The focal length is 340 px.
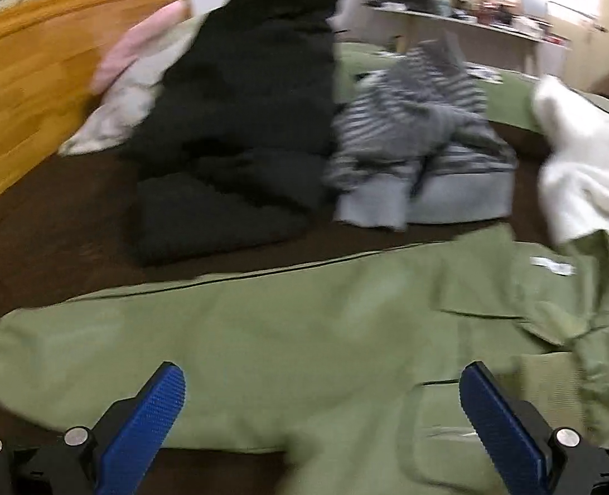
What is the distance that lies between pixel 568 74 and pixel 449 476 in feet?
7.71

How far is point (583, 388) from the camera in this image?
197 mm

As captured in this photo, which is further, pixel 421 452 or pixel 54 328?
pixel 54 328

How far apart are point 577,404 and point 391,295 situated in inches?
8.28

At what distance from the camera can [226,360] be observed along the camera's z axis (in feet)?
0.92

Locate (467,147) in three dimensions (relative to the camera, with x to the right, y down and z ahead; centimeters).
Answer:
(23.0, -14.6, 43.6)

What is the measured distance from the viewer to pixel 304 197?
0.44m

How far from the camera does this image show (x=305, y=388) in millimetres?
261

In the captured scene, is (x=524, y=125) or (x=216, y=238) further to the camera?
(x=524, y=125)

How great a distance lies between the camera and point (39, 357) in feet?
0.81

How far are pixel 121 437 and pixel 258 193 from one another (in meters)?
0.41

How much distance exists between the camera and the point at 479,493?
0.575 feet

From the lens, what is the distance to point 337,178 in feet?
1.49

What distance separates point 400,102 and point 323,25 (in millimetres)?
226

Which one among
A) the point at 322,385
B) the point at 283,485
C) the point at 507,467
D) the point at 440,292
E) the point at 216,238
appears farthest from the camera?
the point at 216,238

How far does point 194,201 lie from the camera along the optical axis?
441 mm

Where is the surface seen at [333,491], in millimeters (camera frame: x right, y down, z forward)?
(17, 154, 177)

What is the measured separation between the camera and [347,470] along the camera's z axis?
0.620 ft

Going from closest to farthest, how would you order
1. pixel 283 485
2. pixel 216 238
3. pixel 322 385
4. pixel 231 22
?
pixel 283 485 → pixel 322 385 → pixel 216 238 → pixel 231 22

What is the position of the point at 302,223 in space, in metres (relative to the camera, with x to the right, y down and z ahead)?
(-0.002, -0.030, 0.433)

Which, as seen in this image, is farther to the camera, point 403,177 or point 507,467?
point 403,177

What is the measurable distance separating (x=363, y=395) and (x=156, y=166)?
426mm

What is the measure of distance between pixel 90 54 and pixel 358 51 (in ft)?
2.55
